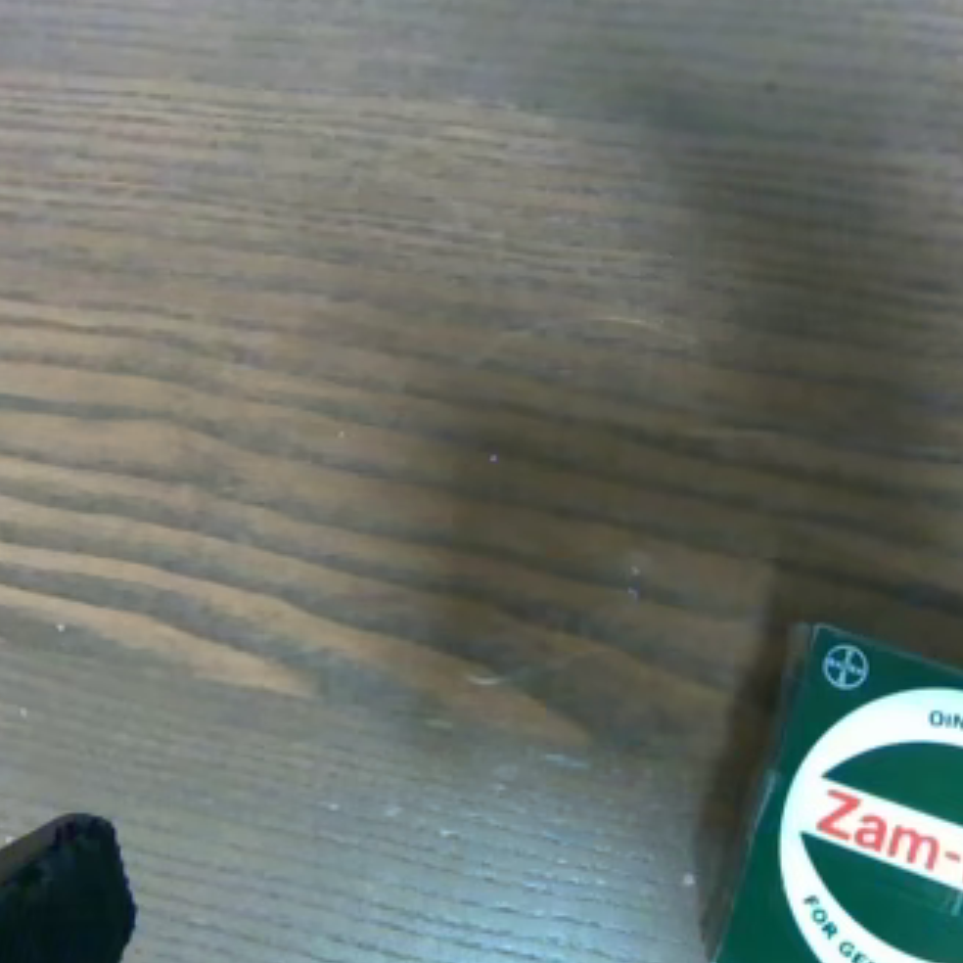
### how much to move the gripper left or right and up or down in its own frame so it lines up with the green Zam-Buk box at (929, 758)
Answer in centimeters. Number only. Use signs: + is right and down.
[6.5, 3.5]

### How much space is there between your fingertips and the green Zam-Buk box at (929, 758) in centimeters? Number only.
9.3

